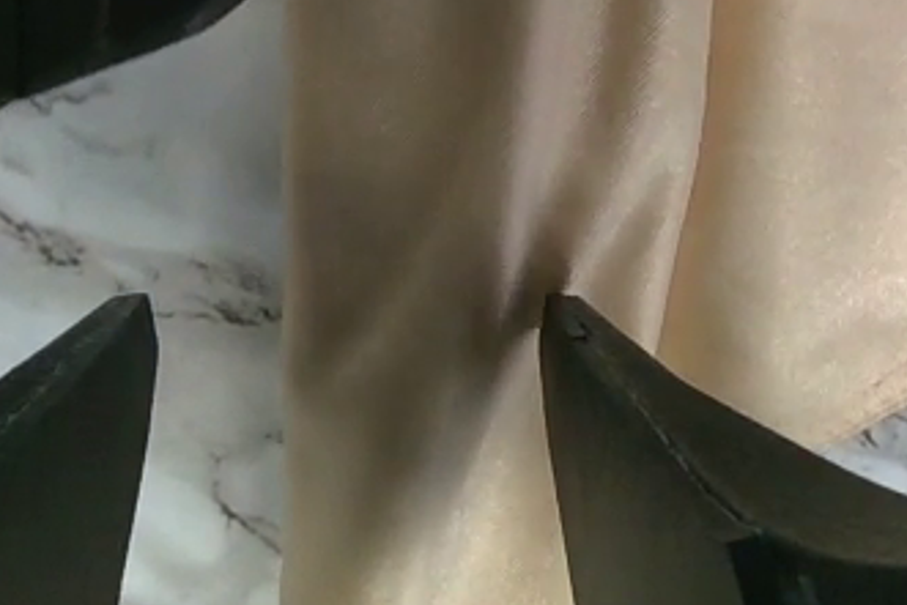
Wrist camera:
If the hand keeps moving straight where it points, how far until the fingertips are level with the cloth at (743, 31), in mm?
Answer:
approximately 31 millimetres
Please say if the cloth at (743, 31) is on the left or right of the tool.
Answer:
right
